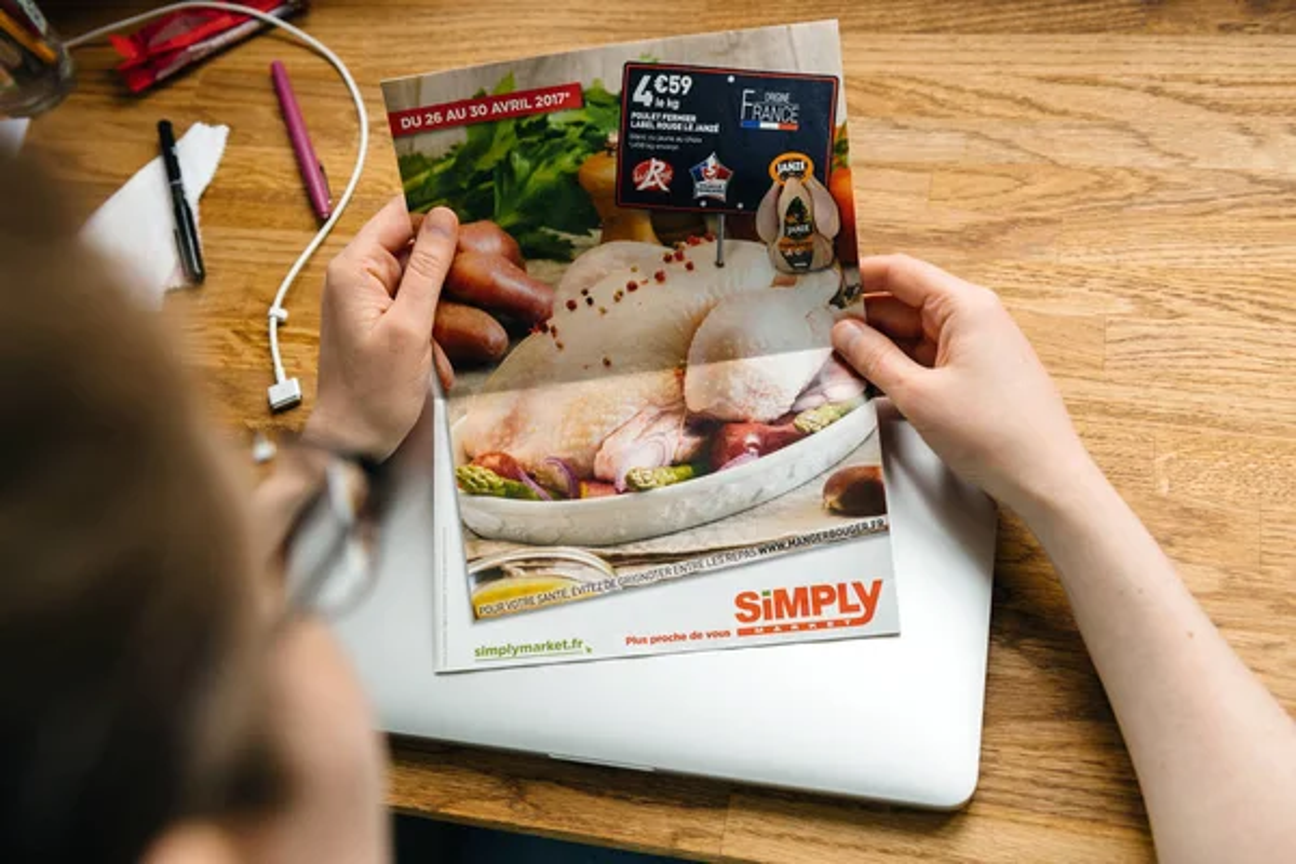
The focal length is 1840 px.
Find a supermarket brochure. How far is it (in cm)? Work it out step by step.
Location: (649, 353)
Endpoints: (629, 48), (668, 651)
Size in pixels = √((668 − 629)² + (651 − 48)²) = 604 px
True size ≈ 26.4 cm
Depth = focal length × true size ÷ size in pixels = 1840 × 26.4 ÷ 604 = 80.4 cm
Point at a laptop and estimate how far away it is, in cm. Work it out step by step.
Location: (722, 692)
Endpoints: (353, 659), (981, 666)
Size in pixels = √((981 − 353)² + (666 − 659)²) = 628 px
True size ≈ 26.5 cm
Depth = focal length × true size ÷ size in pixels = 1840 × 26.5 ÷ 628 = 77.6 cm
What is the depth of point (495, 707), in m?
0.79
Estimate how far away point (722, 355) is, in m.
0.81
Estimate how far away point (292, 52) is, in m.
0.98
